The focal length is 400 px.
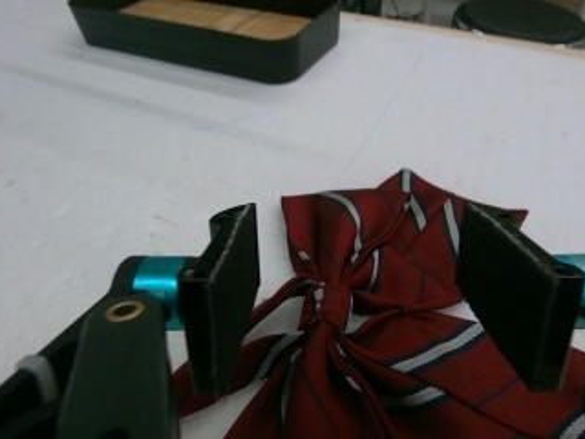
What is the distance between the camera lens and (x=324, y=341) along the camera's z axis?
0.386 feet

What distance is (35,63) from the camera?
1.020 feet

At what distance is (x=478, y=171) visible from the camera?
7.67 inches

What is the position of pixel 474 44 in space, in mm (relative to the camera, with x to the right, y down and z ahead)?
(143, -137, 301)

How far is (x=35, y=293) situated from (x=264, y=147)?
12.3 cm

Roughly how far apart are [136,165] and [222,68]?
0.347 feet

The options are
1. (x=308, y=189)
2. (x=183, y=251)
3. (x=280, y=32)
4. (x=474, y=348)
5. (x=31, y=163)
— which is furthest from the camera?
(x=280, y=32)

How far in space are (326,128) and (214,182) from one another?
72 millimetres

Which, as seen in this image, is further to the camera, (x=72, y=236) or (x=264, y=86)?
(x=264, y=86)

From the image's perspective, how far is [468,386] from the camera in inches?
4.50

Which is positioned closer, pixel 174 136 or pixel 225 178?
pixel 225 178

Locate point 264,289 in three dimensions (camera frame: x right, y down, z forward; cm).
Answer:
(-1.1, 2.7, 15.2)

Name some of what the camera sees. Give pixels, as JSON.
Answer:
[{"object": "striped red bow tie", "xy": [370, 275]}]

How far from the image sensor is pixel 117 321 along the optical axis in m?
0.063

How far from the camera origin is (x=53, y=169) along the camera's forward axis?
214 millimetres

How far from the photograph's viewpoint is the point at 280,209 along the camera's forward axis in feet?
0.598

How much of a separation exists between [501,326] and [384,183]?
0.354 feet

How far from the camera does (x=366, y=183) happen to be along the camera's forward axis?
192 mm
